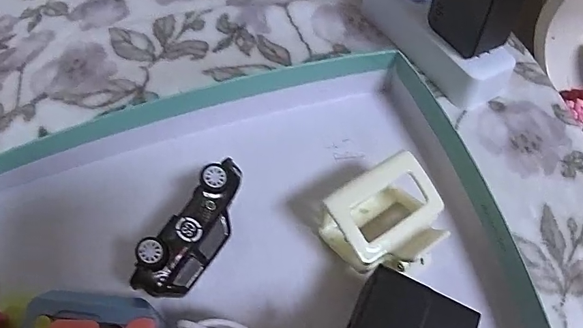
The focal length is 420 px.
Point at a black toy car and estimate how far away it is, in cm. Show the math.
Position in the image: (171, 260)
Edges: (144, 291), (238, 169)
Size in the image = √((238 − 144)² + (291 − 169)²) = 154 px
Actual size ≈ 6.8 cm
Distance = focal length × actual size / size in the image = 420 × 6.8 / 154 = 18.5 cm
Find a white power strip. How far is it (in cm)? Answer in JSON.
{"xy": [395, 1], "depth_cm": 24.3}
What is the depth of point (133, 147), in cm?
23.5
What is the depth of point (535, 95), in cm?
23.2
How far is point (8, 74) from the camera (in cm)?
29.3
